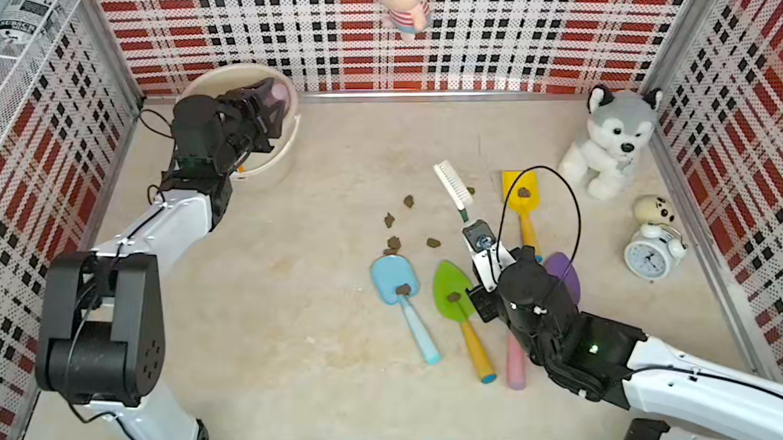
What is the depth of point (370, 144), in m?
1.159
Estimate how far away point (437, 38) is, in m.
1.184
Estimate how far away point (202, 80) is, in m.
1.019
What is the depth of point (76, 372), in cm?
47.0
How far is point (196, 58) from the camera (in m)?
1.208
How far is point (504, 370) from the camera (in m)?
0.838
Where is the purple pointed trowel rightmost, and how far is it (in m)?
(559, 265), 0.967 m
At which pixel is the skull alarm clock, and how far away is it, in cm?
(650, 254), 91.8 cm
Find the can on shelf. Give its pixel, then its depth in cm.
(33, 6), 79.0 cm
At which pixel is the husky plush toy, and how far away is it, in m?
(618, 125), 0.931 m
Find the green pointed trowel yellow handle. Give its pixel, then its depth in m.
(451, 293), 0.935 m
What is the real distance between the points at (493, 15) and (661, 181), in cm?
48.2
